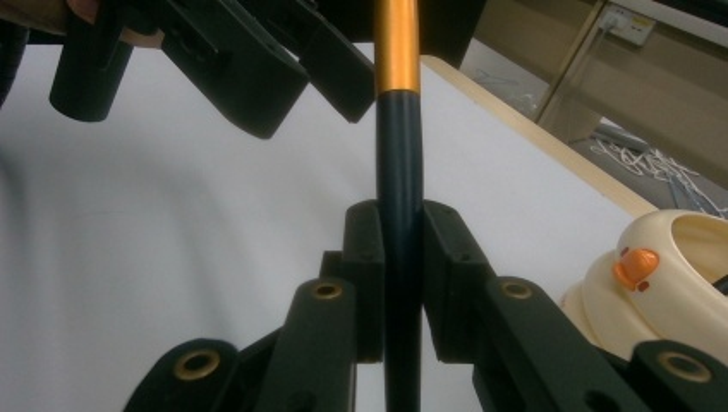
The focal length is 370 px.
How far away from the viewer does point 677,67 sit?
113.8 centimetres

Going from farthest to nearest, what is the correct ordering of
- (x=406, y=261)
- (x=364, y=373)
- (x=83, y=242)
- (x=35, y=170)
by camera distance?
(x=35, y=170) > (x=83, y=242) > (x=364, y=373) > (x=406, y=261)

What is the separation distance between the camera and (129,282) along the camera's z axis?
216 mm

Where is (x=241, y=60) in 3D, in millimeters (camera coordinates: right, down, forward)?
(-32, -38, 97)

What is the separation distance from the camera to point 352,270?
72mm

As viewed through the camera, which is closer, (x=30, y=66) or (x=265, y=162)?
(x=265, y=162)

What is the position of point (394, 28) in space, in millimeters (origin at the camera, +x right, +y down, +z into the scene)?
(7, -43, 90)

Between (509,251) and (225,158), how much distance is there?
0.802 ft

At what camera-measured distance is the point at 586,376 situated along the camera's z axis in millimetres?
48

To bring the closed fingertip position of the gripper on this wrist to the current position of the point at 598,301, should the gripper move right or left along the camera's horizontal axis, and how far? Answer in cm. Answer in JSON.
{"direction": "right", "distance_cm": 12.1}

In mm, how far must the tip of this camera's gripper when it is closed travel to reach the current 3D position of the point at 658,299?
145

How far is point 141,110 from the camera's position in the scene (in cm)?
33.6

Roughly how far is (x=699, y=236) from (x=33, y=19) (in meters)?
0.382

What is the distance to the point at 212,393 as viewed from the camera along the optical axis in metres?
0.051

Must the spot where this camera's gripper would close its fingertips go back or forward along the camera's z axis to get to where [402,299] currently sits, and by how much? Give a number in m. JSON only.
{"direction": "back", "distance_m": 0.024}

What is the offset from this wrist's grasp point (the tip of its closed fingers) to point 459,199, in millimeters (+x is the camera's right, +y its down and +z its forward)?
(77, -12, 222)

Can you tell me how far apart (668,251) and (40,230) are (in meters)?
0.348

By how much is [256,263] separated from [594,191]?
351 mm

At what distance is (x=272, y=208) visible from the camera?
0.923 feet

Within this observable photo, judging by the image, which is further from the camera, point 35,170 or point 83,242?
point 35,170

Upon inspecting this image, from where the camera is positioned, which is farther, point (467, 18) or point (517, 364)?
point (467, 18)

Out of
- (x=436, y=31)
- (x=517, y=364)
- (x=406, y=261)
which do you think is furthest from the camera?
(x=436, y=31)

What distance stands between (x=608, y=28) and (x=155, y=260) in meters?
1.546

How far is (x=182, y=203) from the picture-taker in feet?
0.876

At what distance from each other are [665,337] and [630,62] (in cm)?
140.5

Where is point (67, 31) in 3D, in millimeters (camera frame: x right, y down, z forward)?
(-150, -89, 188)

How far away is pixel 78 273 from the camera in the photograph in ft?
0.701
